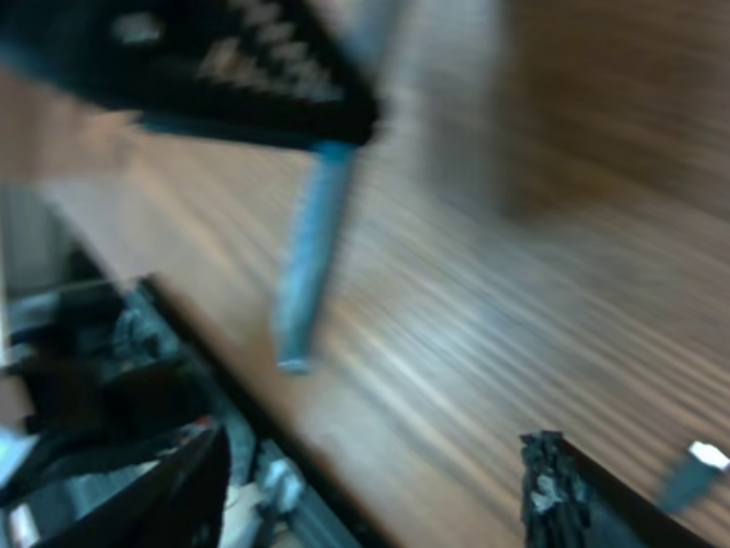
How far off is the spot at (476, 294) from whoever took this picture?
24.8 centimetres or so.

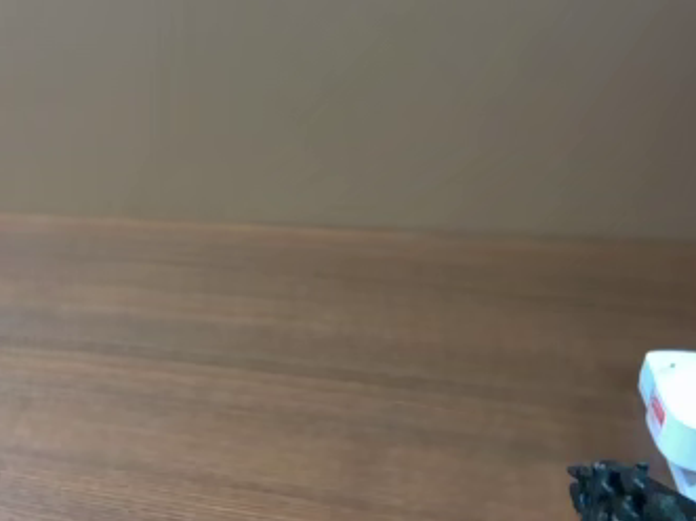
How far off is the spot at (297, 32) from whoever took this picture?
56.7 centimetres or so.

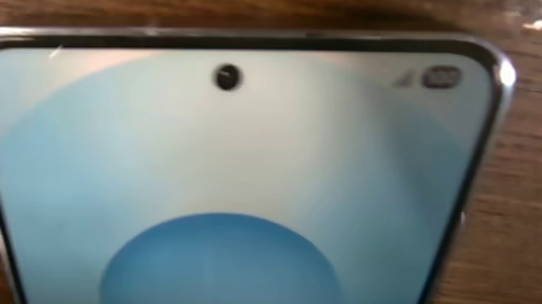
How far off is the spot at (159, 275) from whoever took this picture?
7.7 centimetres or so.

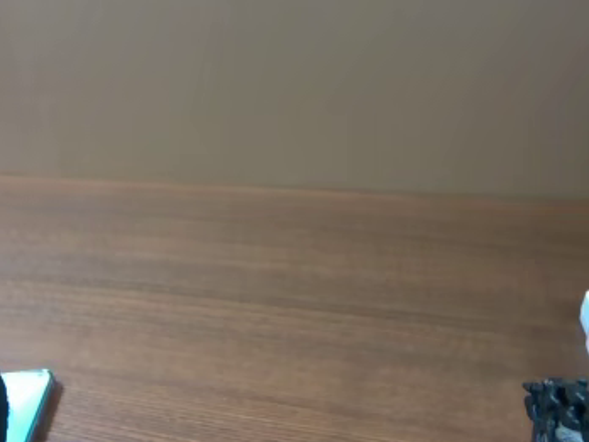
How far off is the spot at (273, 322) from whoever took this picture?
42.4 centimetres or so.

